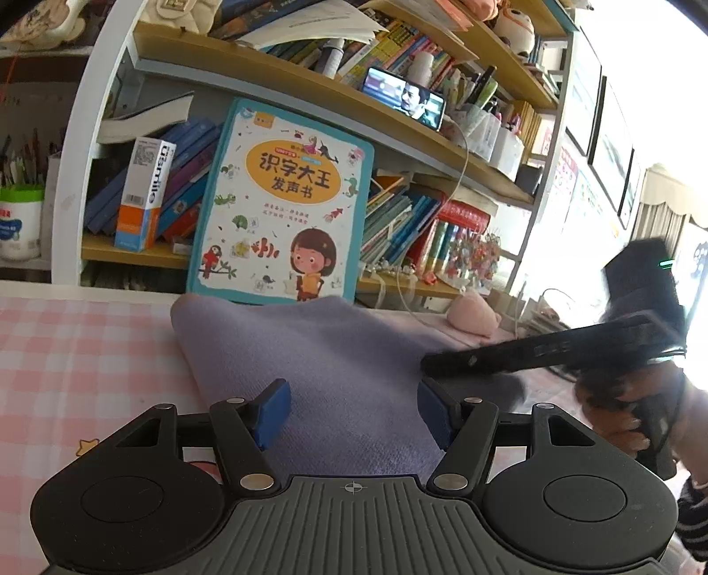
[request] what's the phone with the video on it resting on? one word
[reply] Shelf
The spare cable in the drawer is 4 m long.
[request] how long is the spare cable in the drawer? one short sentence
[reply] The spare cable is 4 m long.
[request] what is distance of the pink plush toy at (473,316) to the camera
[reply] It's about 580 millimetres away.
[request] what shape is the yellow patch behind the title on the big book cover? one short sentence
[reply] It's an oval.
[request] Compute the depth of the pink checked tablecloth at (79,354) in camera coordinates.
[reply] Roughly 205 millimetres.
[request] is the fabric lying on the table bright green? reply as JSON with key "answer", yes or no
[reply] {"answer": "no"}
